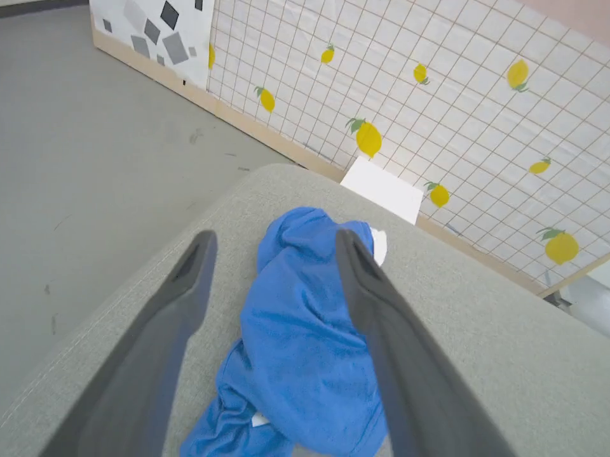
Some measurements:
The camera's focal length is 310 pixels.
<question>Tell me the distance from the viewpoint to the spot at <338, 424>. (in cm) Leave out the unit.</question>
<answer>23.2</answer>
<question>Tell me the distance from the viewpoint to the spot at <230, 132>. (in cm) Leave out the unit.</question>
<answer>104.5</answer>
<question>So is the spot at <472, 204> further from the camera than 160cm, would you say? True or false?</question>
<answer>False.</answer>
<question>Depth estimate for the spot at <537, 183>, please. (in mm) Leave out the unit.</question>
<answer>821</answer>
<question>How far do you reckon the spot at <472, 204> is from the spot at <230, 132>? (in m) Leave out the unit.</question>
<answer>0.774</answer>
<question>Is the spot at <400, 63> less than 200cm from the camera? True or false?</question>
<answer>True.</answer>
